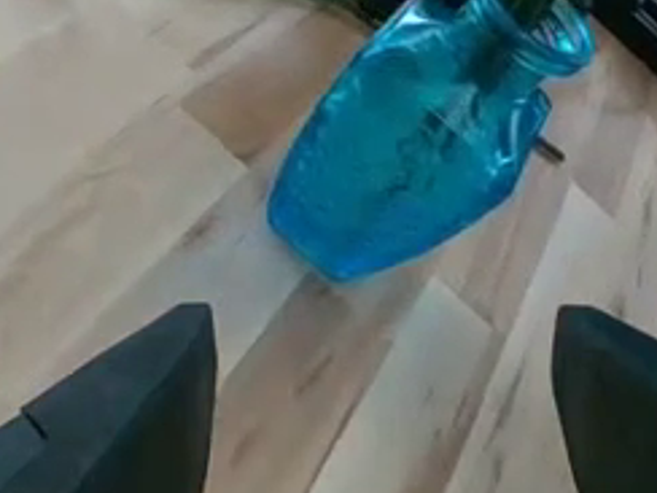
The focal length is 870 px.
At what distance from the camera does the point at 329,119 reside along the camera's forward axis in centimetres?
29.6

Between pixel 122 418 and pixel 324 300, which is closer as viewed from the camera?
pixel 122 418

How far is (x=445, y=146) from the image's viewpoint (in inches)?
11.13

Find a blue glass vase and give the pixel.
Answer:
[418,141]

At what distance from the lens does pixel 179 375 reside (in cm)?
8.6

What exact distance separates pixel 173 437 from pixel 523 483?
287 mm

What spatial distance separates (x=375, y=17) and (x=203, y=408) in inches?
15.36

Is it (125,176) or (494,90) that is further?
(125,176)

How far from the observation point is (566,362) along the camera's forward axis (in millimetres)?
103

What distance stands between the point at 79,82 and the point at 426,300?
16.7 cm

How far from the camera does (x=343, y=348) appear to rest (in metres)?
0.333

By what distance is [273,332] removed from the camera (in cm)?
31.8

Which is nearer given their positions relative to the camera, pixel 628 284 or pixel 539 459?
pixel 539 459

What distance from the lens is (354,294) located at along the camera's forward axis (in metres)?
0.352

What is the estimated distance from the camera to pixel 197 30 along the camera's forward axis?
382 mm

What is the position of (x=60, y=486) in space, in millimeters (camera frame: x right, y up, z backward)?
(-19, -17, -63)

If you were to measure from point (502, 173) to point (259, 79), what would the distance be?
14.4 centimetres

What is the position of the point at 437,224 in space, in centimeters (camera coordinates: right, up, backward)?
(3.8, 0.8, -30.5)
